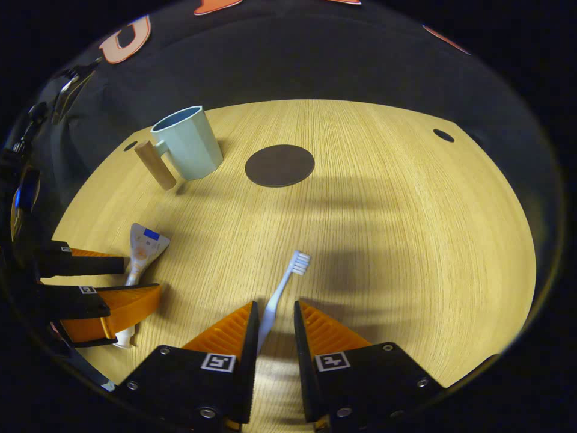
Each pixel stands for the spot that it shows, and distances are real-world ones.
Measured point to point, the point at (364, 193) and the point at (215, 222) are 6.9 in apart.
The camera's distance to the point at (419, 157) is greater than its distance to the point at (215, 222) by 1.5 in.
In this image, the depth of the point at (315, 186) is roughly 8.9 in.
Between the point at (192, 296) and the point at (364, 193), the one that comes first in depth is the point at (192, 296).
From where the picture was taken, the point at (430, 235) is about 6.7 in away.
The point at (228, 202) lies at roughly 8.8 in from the camera.
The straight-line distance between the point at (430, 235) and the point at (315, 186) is 5.9 in.
